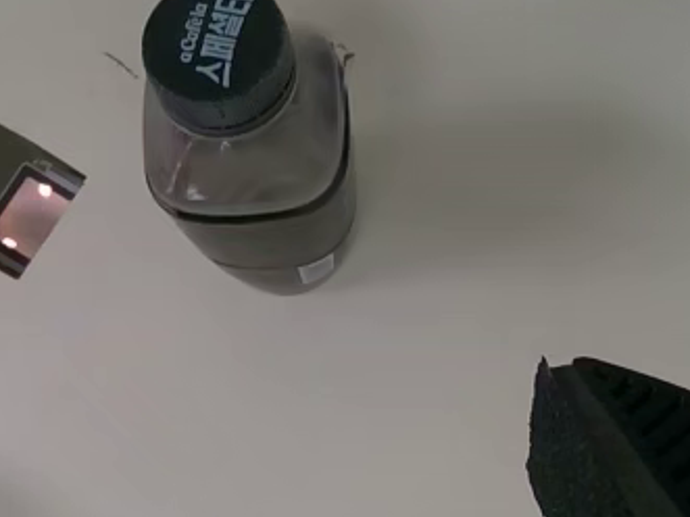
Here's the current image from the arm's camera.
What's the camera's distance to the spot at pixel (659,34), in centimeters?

38.9 cm

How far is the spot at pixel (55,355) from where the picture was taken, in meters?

0.359 m

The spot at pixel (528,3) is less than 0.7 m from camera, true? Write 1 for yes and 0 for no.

1

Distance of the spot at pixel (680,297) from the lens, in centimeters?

35.4 cm

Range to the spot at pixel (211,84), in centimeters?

21.3 cm

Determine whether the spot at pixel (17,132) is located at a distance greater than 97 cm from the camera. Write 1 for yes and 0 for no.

0

